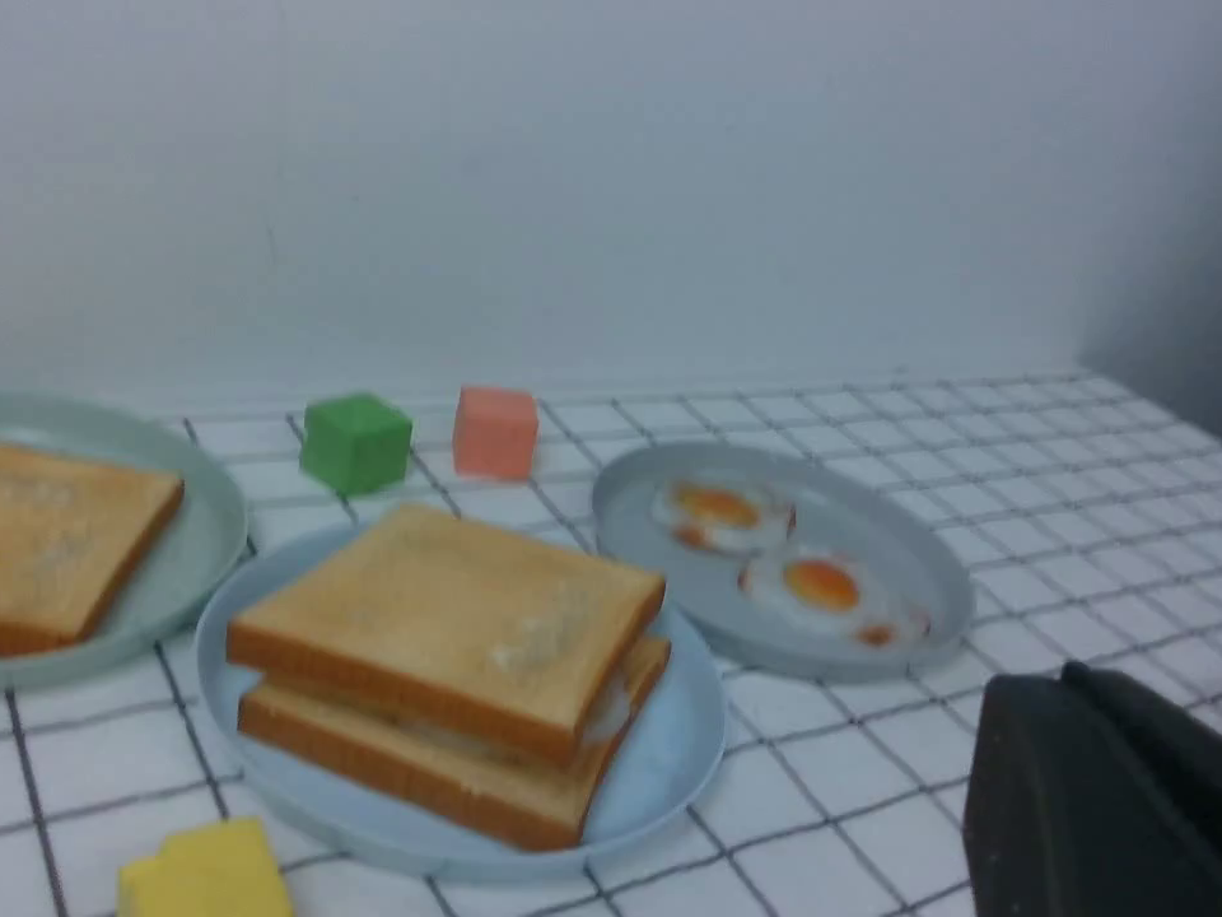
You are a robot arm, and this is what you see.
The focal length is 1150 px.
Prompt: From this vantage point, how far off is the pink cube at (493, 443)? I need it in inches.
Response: 22.0 in

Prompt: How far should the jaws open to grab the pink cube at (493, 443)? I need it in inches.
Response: 1.6 in

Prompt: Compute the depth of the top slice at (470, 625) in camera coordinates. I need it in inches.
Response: 15.3 in

